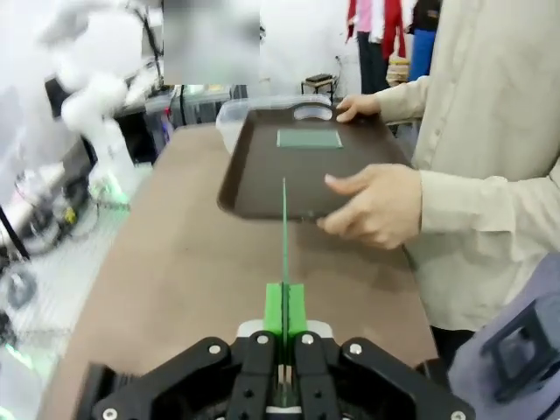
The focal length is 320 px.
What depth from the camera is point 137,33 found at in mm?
2667

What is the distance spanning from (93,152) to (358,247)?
3.068 meters

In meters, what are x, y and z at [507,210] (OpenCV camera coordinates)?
(0.254, -0.008, 0.287)

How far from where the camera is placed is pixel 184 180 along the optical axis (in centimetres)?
79.2

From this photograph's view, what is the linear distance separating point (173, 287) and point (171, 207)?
24.3 cm

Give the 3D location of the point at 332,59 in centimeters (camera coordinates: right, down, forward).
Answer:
(56.4, -168.0, 300.6)

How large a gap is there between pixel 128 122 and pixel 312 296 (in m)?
2.726

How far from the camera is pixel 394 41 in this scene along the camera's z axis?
2.245 m

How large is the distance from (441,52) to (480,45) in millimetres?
103

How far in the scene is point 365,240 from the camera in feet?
1.149

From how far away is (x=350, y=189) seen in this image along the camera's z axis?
350 mm

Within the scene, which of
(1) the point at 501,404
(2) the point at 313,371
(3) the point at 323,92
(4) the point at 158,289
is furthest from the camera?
(3) the point at 323,92

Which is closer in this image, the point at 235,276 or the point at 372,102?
the point at 235,276

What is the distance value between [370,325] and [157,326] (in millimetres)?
334

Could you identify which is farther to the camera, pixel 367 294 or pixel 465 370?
pixel 465 370

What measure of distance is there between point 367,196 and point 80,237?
2.941ft

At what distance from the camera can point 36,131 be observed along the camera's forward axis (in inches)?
91.38

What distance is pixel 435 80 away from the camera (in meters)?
0.451

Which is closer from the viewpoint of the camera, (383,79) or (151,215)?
(151,215)

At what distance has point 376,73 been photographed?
7.673 ft

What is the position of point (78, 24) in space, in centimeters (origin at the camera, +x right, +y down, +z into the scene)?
(-66.6, -63.8, 74.1)

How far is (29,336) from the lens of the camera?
1.855 ft

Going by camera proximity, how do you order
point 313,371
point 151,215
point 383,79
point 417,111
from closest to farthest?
point 313,371, point 417,111, point 151,215, point 383,79
